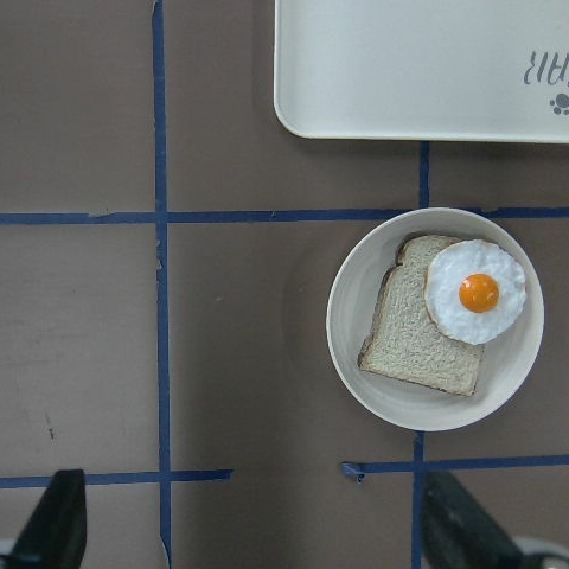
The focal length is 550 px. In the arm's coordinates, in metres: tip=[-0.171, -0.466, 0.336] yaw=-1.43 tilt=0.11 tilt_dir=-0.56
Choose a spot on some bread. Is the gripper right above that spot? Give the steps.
Bread: pixel (404, 349)
Going straight down, the gripper lands at: (197, 338)
Error right in the picture ≈ 0.183 m
Error up in the picture ≈ -0.013 m
Picture right, in the arm's axes = (cos(yaw), sin(yaw)) = (cos(-1.43), sin(-1.43)) = (0.140, -0.990)
Picture up, in the arm's axes = (-sin(yaw), cos(yaw)) = (0.990, 0.140)
Move = error right · picture right + error up · picture up = 0.183 · (0.140, -0.990) + (-0.013) · (0.990, 0.140) = (0.013, -0.183) m
Target = tip + move = (-0.171, -0.466) + (0.013, -0.183) = (-0.158, -0.649) m
Length of the move = √(0.013² + (-0.183)²) = 0.183 m
Lined up (within 0.02 m)? 0.183 ≥ 0.02, so no
